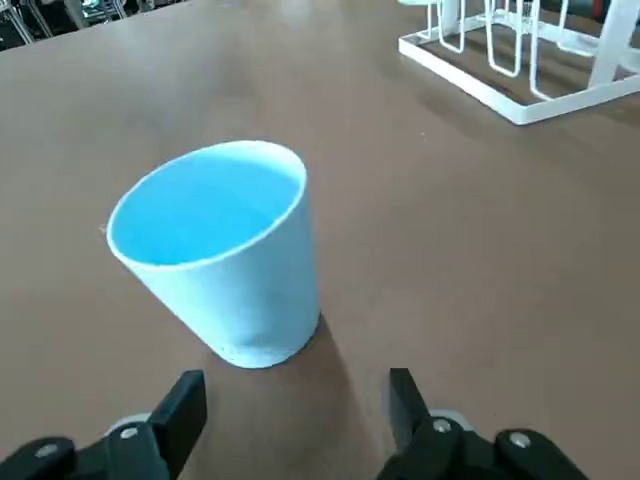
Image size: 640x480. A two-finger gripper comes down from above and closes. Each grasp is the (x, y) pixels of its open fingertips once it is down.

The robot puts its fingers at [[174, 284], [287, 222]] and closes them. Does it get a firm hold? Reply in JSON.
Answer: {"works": false, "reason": "too_narrow"}

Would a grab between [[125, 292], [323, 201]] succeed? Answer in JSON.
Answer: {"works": true}

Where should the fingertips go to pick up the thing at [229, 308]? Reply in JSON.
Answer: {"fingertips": [[124, 299], [330, 206]]}

